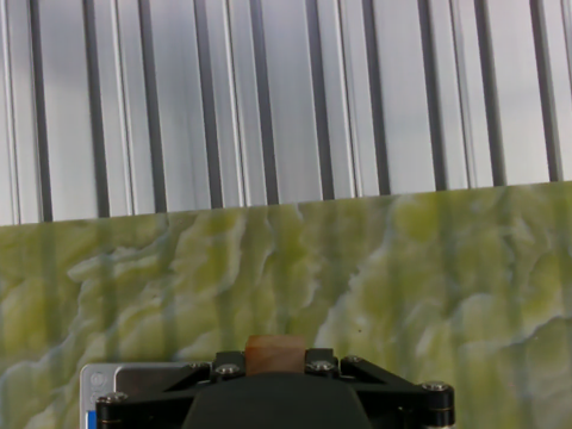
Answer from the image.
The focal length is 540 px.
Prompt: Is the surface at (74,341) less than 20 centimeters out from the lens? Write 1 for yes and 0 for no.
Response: 0

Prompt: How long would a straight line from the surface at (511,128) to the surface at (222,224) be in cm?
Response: 21.3 centimeters

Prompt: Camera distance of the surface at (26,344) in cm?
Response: Estimated at 36.6 centimeters.

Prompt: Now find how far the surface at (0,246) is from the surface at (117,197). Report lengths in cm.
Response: Roughly 8.6 centimeters in a straight line.

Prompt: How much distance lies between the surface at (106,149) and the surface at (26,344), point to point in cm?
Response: I get 14.5 centimeters.

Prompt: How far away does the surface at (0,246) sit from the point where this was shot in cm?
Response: About 37.0 centimeters from the camera.

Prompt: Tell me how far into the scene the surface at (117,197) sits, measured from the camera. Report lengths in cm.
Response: Its depth is about 37.5 centimeters.

